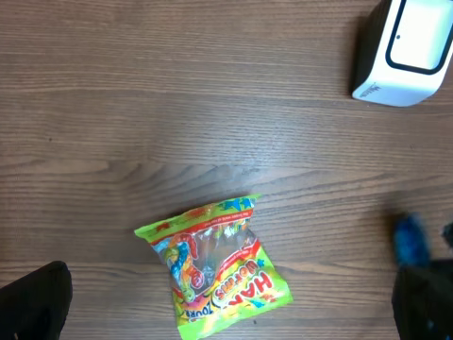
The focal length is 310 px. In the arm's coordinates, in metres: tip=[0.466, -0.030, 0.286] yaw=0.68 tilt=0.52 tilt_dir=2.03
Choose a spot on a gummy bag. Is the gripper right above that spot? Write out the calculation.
Gummy bag: pixel (229, 287)
Spot straight below the gripper: (198, 211)
Gap right in the picture ≈ 0.037 m
Gap up in the picture ≈ -0.085 m
Picture right, in the arm's axes = (cos(yaw), sin(yaw)) = (cos(0.68), sin(0.68)) = (0.778, 0.629)
Picture up, in the arm's axes = (-sin(yaw), cos(yaw)) = (-0.629, 0.778)
Move = gap right · picture right + gap up · picture up = 0.037 · (0.778, 0.629) + (-0.085) · (-0.629, 0.778) = (0.082, -0.043) m
New position = tip + move = (0.466, -0.030) + (0.082, -0.043) = (0.548, -0.073) m
Distance to move = √(0.082² + (-0.043)²) = 0.093 m
Lined up (within 0.02 m)? 0.093 ≥ 0.02, so no
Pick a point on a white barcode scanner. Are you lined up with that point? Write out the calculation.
White barcode scanner: pixel (411, 31)
Spot straight below the gripper: (198, 211)
Gap right in the picture ≈ 0.233 m
Gap up in the picture ≈ 0.205 m
Picture right, in the arm's axes = (cos(yaw), sin(yaw)) = (cos(0.68), sin(0.68)) = (0.778, 0.629)
Picture up, in the arm's axes = (-sin(yaw), cos(yaw)) = (-0.629, 0.778)
Move = gap right · picture right + gap up · picture up = 0.233 · (0.778, 0.629) + 0.205 · (-0.629, 0.778) = (0.052, 0.306) m
New position = tip + move = (0.466, -0.030) + (0.052, 0.306) = (0.518, 0.276) m
Distance to move = √(0.052² + 0.306²) = 0.310 m
Lined up (within 0.02 m)? 0.310 ≥ 0.02, so no
